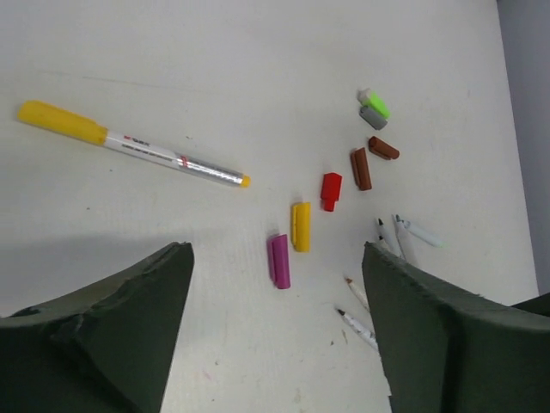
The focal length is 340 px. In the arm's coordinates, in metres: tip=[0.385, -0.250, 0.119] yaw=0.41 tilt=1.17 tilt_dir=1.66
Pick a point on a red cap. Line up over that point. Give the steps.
Red cap: pixel (331, 180)
Where the gripper would land: (188, 257)
Gap right in the image ≈ 0.122 m
Gap up in the image ≈ 0.071 m
Image right, in the arm's axes = (cos(yaw), sin(yaw)) = (cos(0.41), sin(0.41)) = (0.917, 0.399)
Image up, in the arm's axes = (-sin(yaw), cos(yaw)) = (-0.399, 0.917)
Move = gap right * image right + gap up * image up = 0.122 * (0.917, 0.399) + 0.071 * (-0.399, 0.917) = (0.084, 0.114) m
Target = tip + move = (0.385, -0.250) + (0.084, 0.114) = (0.469, -0.136) m
Distance to move = sqrt(0.084^2 + 0.114^2) = 0.142 m
Lined up already (within 0.02 m)? 0.142 >= 0.02, so no
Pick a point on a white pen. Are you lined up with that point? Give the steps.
White pen: pixel (357, 327)
Where the gripper would land: (188, 257)
Gap right in the image ≈ 0.168 m
Gap up in the image ≈ -0.059 m
Image right, in the arm's axes = (cos(yaw), sin(yaw)) = (cos(0.41), sin(0.41)) = (0.917, 0.399)
Image up, in the arm's axes = (-sin(yaw), cos(yaw)) = (-0.399, 0.917)
Move = gap right * image right + gap up * image up = 0.168 * (0.917, 0.399) + (-0.059) * (-0.399, 0.917) = (0.178, 0.013) m
Target = tip + move = (0.385, -0.250) + (0.178, 0.013) = (0.563, -0.237) m
Distance to move = sqrt(0.178^2 + 0.013^2) = 0.178 m
Lined up (within 0.02 m)? 0.178 >= 0.02, so no
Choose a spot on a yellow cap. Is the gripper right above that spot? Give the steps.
Yellow cap: pixel (39, 114)
Where the gripper would land: (188, 257)
Gap right in the image ≈ -0.093 m
Gap up in the image ≈ 0.072 m
Image right, in the arm's axes = (cos(yaw), sin(yaw)) = (cos(0.41), sin(0.41)) = (0.917, 0.399)
Image up, in the arm's axes = (-sin(yaw), cos(yaw)) = (-0.399, 0.917)
Move = gap right * image right + gap up * image up = -0.093 * (0.917, 0.399) + 0.072 * (-0.399, 0.917) = (-0.114, 0.029) m
Target = tip + move = (0.385, -0.250) + (-0.114, 0.029) = (0.271, -0.221) m
Distance to move = sqrt((-0.114)^2 + 0.029^2) = 0.118 m
Lined up (within 0.02 m)? 0.118 >= 0.02, so no
